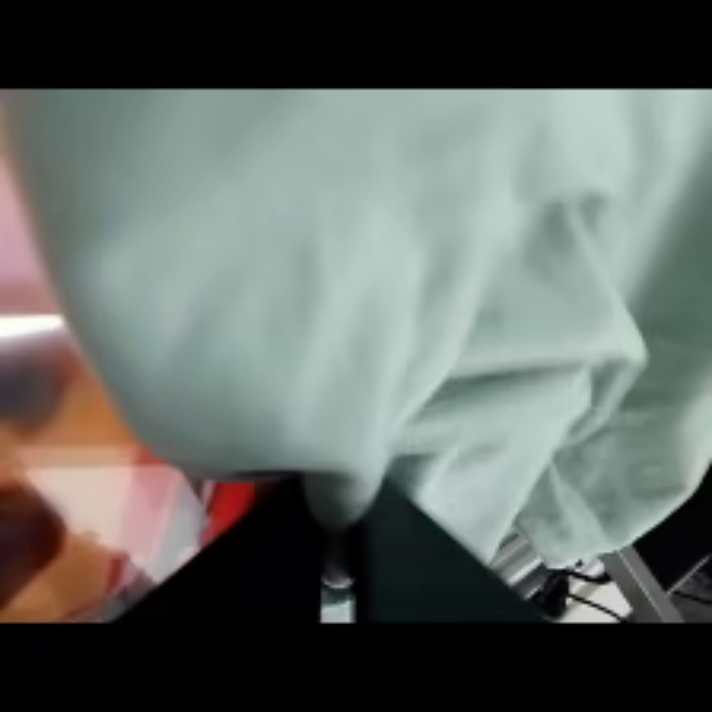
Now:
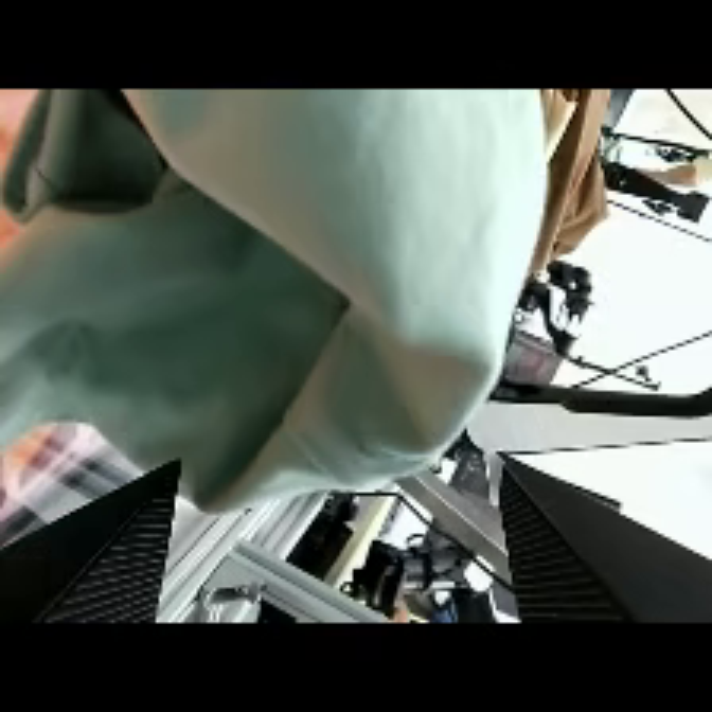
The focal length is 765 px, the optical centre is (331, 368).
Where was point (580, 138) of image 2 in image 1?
out of view
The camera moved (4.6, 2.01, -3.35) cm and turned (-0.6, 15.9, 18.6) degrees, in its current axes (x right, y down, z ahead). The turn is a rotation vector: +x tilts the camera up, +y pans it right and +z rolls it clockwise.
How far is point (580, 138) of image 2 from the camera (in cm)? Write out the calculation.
Same point in image 1: out of view, so can't triangulate
Depth by eye ≈ 86.0 cm
